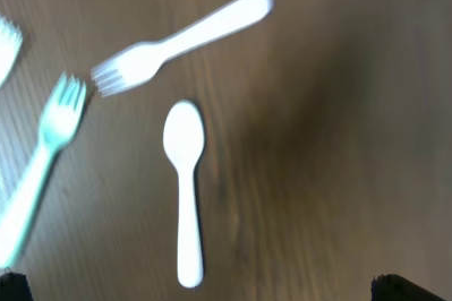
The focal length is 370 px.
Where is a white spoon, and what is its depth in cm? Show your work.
Location: (184, 139)
Edge pixels: (184, 101), (184, 285)
Span in the image = 285 - 101 = 184 px
Physical span ≈ 16.0 cm
Distance = focal length · physical span / span in the image = 370 · 16.0 / 184 = 32.2 cm
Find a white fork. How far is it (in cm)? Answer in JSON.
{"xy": [128, 69], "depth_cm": 29.6}
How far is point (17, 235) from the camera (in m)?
0.291
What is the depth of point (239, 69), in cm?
31.6
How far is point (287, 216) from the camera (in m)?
0.341
